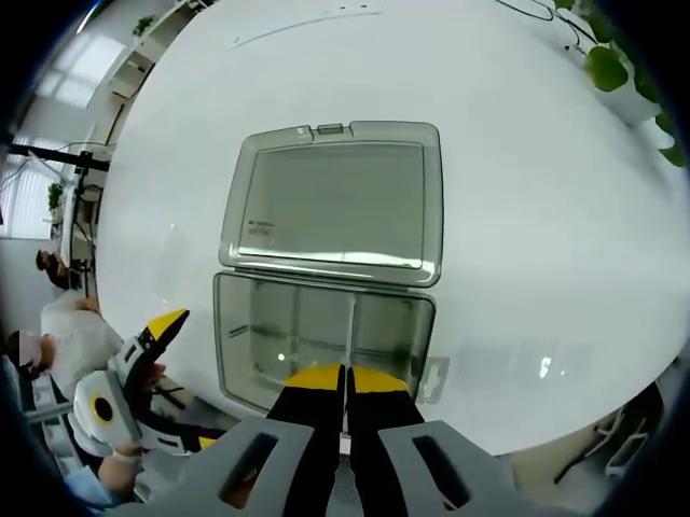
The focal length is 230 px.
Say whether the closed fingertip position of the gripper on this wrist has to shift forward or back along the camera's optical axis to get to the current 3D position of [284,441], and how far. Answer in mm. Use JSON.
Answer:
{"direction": "back", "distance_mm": 76}

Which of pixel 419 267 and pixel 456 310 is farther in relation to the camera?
pixel 456 310

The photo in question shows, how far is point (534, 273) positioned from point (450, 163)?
0.118 m

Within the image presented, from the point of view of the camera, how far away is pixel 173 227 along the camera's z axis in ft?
0.763

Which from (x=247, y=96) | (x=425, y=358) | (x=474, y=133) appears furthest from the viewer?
(x=247, y=96)

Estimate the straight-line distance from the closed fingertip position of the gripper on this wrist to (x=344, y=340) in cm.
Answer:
5.6

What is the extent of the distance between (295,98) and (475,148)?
0.185 metres

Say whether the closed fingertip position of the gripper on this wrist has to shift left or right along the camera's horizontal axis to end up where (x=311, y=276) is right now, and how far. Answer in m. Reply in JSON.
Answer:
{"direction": "left", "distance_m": 0.027}

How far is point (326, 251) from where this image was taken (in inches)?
6.14

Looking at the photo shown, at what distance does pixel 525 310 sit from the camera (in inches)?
5.78

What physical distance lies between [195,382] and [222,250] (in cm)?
21.4

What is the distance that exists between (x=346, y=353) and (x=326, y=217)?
112mm

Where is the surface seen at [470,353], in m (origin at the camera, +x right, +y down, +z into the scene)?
(0.104, 0.075, 0.159)

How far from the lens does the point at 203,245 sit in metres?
0.217

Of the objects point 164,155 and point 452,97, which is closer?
point 452,97

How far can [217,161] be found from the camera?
8.44 inches

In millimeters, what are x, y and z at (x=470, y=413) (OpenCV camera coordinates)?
(117, 141, 156)

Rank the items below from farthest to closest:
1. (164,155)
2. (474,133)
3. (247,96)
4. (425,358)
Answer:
1. (164,155)
2. (247,96)
3. (474,133)
4. (425,358)

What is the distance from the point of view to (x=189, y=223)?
224mm

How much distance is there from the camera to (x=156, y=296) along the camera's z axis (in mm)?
245

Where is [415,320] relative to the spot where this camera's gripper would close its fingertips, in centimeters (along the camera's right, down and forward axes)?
(5.0, -1.7, 4.2)

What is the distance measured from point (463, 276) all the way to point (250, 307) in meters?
0.189

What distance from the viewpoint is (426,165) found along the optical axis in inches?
5.55

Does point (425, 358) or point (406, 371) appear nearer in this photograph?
point (425, 358)

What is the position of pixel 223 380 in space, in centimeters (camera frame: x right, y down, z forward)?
(-10.8, 10.3, 16.1)

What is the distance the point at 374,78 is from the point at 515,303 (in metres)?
0.248

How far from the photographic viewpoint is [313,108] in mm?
187
